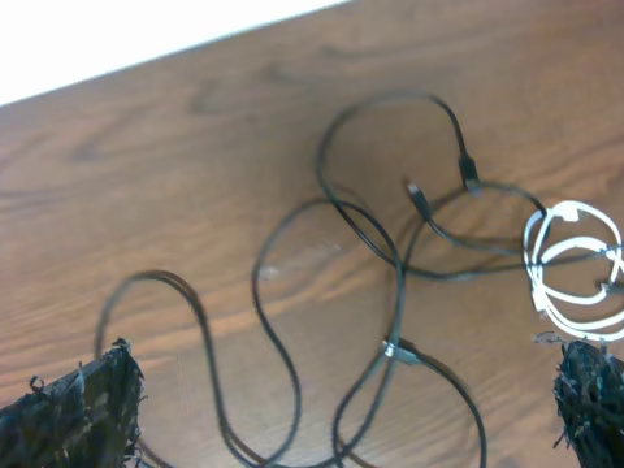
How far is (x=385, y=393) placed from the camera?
367 mm

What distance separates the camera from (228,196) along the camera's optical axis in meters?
0.443

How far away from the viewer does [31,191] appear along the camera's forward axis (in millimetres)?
462

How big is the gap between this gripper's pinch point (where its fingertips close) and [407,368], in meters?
0.301

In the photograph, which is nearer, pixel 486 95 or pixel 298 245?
pixel 298 245

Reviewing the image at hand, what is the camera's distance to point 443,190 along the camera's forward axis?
1.405 ft

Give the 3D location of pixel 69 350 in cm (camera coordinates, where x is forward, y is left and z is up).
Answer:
(40.1, 22.2, -10.7)

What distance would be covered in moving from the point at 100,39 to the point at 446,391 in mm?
499

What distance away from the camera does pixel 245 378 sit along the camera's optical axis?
38.0 cm

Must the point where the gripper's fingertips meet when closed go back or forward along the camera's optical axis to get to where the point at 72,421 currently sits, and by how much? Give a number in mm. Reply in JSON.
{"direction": "back", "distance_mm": 18}

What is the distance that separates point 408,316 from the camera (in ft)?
1.272

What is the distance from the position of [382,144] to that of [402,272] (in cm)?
15.7

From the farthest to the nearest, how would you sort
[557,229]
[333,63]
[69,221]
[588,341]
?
[333,63], [69,221], [557,229], [588,341]

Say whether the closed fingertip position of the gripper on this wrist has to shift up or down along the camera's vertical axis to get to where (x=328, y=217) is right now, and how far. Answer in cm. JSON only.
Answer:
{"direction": "up", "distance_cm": 5.1}

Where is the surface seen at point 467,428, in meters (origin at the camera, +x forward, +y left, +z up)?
(0.351, -0.133, -0.166)

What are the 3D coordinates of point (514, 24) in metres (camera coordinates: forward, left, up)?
(0.496, -0.248, 0.257)

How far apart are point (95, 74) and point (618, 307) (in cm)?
60.8

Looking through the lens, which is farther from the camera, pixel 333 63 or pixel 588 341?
pixel 333 63

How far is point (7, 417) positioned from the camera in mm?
70

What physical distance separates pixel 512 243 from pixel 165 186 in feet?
1.179

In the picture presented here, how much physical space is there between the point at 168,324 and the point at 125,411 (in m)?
0.326

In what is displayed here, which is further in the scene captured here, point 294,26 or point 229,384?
point 294,26

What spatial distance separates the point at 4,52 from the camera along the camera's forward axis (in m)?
0.443

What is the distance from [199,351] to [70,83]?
1.151ft

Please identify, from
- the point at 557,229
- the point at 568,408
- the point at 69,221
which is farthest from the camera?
the point at 69,221

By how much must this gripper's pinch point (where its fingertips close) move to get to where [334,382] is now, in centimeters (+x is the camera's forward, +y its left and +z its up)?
(27.8, -1.5, -9.7)

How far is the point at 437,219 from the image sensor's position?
1.370 feet
